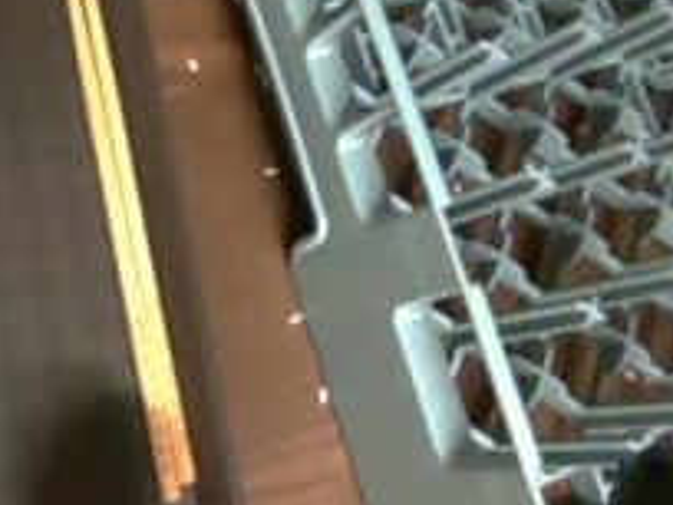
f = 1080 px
From where the camera stands, is the spot at (430, 47) or the spot at (351, 212) closer? -> The spot at (351, 212)
From where the camera stands, is the spot at (51, 54) or the spot at (516, 120) closer? -> The spot at (51, 54)
What's the as-the-crow-flies distance from the spot at (661, 368) to the spot at (516, 120)? Roughly is fine. -> 13 centimetres
i need the depth for the spot at (282, 140)
Roughly is fine. -> 49 centimetres
What is the distance between the camera and the spot at (661, 368)? Roughly is fine. -> 56 centimetres
How far back from the lens is the spot at (301, 331)? Roughly is fine. -> 48 centimetres
I want to know how far the spot at (301, 331) is from the spot at (351, 212). Roughly is fine. -> 7 centimetres
Kindly provide the distance between the spot at (282, 140) and the spot at (430, 47). Roughly is fine. -> 9 centimetres
